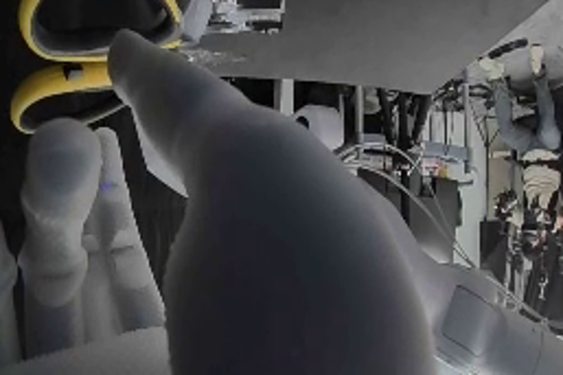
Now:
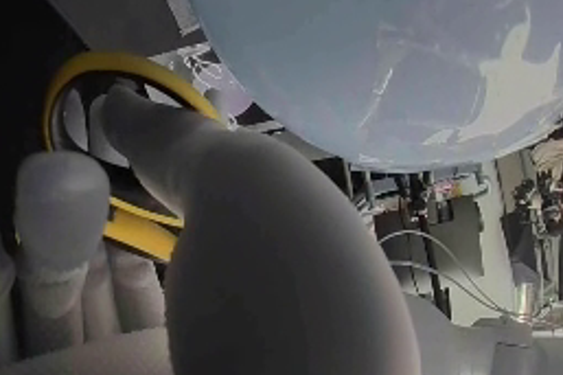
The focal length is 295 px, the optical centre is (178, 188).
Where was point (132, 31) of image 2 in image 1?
out of view
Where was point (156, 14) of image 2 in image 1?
out of view
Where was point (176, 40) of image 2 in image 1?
out of view
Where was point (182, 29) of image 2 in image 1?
out of view
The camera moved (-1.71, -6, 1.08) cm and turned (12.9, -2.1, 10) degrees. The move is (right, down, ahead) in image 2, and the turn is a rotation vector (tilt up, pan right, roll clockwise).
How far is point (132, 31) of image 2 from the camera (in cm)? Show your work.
In image 1: out of view, so can't triangulate
Estimated depth ~ 27.6 cm
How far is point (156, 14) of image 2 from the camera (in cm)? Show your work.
In image 1: out of view, so can't triangulate
Estimated depth ~ 26.0 cm
